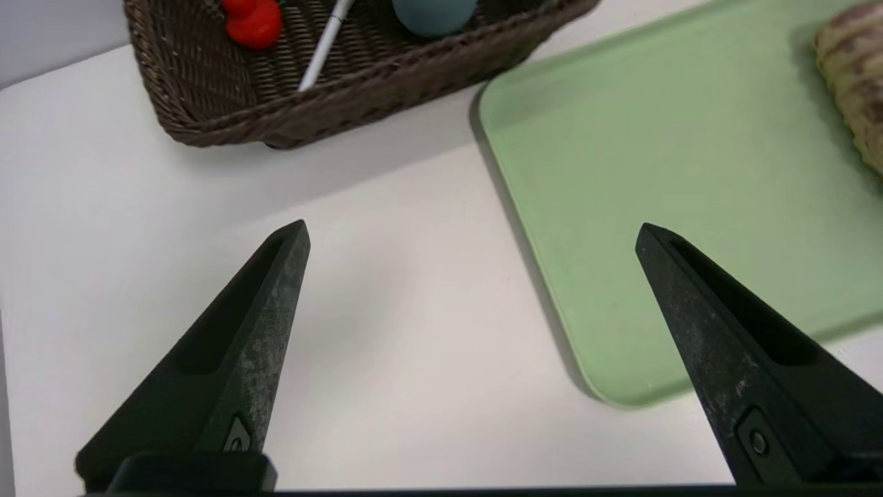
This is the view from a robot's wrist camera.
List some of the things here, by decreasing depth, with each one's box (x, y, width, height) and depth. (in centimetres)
- white stick: [299, 0, 55, 91]; 37.1 cm
- green tray: [479, 0, 404, 408]; 34.0 cm
- brown wicker basket: [124, 0, 475, 148]; 31.5 cm

